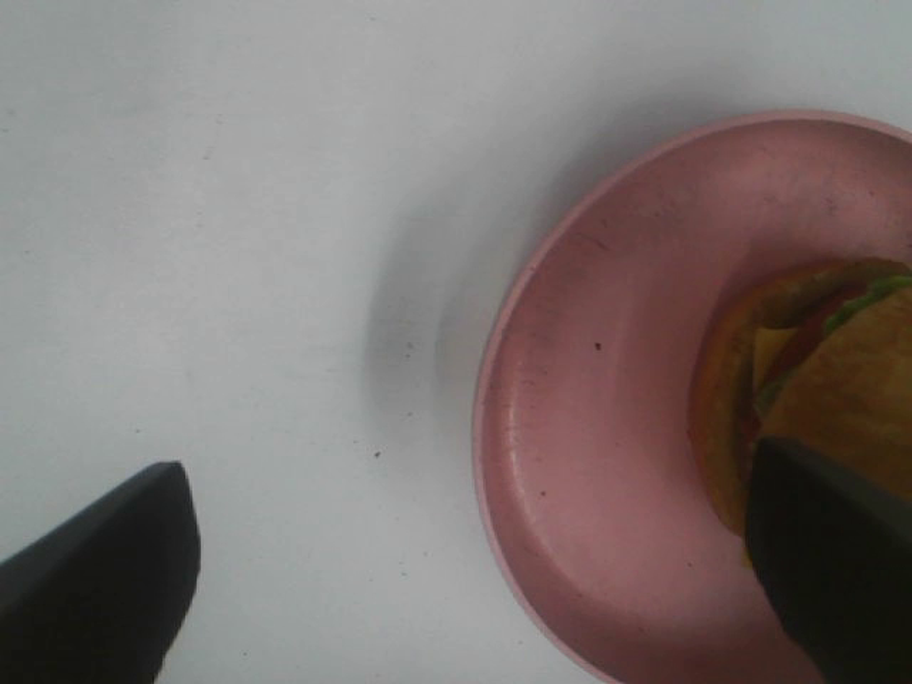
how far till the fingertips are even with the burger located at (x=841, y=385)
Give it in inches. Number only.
2.6
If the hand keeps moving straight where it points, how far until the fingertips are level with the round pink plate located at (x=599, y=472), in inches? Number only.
4.7
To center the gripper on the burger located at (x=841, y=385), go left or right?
right
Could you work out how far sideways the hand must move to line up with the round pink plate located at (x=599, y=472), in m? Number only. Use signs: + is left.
-0.054
